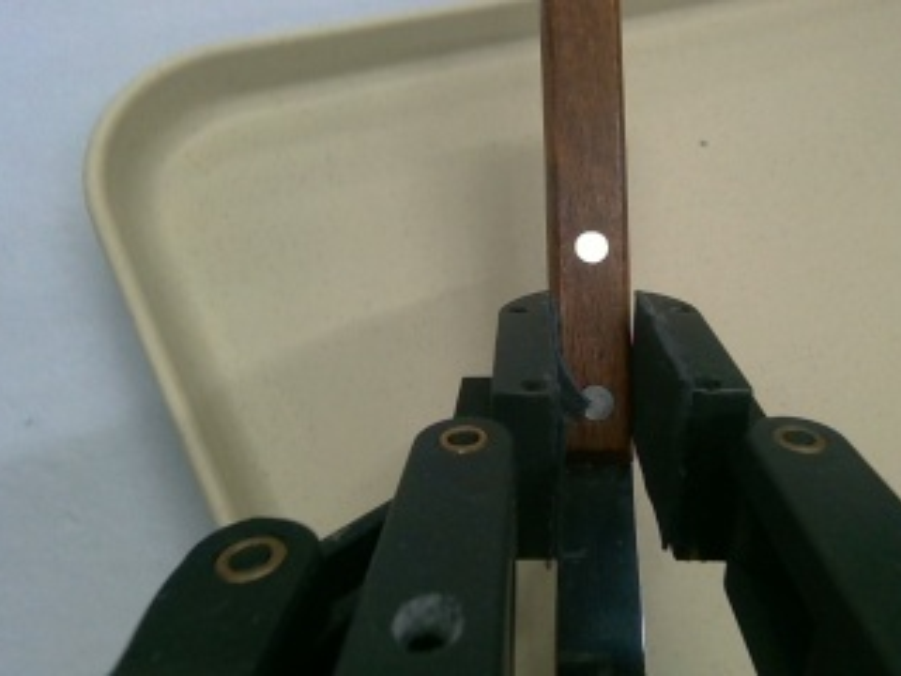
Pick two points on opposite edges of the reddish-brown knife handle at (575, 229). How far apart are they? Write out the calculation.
Actual size ≈ 1.3 cm
Opposite edges: (547, 230), (626, 228)
Apparent size = √((626 - 547)² + (230 - 228)²) = 79 px
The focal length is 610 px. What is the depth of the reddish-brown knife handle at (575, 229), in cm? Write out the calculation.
Distance = focal length · actual size / apparent size = 610 · 1.3 / 79 = 10.0 cm
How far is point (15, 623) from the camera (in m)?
0.094
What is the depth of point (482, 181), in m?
0.148
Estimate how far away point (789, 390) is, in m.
0.151
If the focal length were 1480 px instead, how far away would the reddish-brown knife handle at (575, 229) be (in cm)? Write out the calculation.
Distance = focal length · actual size / apparent size = 1480 · 1.3 / 79 = 24.4 cm
